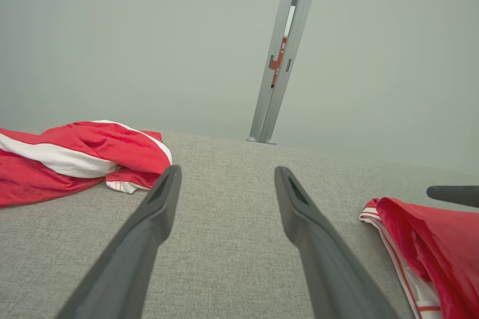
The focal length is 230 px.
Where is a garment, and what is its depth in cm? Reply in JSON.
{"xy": [24, 168], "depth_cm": 24.5}
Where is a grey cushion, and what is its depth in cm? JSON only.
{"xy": [3, 259], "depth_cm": 18.9}
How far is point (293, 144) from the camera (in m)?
0.80
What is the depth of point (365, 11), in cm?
59.6
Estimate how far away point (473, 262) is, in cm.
19.4
